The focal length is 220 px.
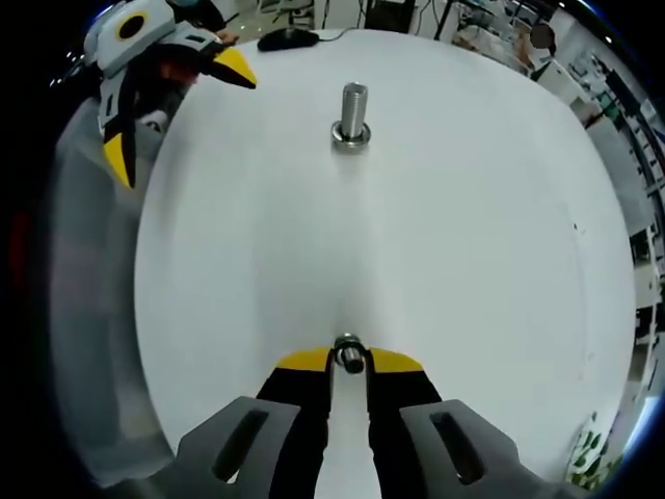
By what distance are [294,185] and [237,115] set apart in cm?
13.7

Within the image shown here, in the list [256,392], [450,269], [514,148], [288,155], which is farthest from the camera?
[514,148]

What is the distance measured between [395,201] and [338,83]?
0.183 metres

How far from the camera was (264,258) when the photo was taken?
0.167m

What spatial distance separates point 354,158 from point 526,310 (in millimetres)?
232

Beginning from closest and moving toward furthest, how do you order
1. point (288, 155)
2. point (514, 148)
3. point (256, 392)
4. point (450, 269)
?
point (256, 392) → point (450, 269) → point (288, 155) → point (514, 148)

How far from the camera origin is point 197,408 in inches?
5.20

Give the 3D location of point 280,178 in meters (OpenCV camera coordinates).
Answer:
(-0.055, -0.067, 0.183)

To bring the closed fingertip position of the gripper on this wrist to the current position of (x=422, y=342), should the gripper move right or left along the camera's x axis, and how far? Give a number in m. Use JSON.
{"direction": "right", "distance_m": 0.060}

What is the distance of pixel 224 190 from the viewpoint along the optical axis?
180mm

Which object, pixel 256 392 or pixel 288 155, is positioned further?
pixel 288 155

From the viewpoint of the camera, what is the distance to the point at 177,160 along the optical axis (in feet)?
0.621

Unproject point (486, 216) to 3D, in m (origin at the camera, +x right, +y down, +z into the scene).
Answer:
(0.144, -0.037, 0.182)

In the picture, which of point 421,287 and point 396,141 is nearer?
point 421,287

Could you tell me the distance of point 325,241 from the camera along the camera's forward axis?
0.171 metres

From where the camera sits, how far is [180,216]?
0.173 m

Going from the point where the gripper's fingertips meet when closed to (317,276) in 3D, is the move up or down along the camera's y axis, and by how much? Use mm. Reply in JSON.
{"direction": "up", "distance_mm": 45}

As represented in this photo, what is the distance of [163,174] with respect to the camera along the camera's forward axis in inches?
7.30

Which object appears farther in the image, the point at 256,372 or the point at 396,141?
the point at 396,141

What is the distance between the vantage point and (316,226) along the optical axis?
17.4 centimetres

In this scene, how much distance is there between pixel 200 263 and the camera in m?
0.164

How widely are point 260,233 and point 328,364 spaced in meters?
0.122

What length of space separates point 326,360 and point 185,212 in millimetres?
190

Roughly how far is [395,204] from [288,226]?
91mm

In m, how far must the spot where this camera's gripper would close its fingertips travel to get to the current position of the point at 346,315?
0.037

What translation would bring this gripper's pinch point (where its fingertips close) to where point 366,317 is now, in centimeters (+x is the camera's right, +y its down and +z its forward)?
(1.5, -1.4, 3.3)

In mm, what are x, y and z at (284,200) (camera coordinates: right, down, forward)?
(-48, -45, 178)
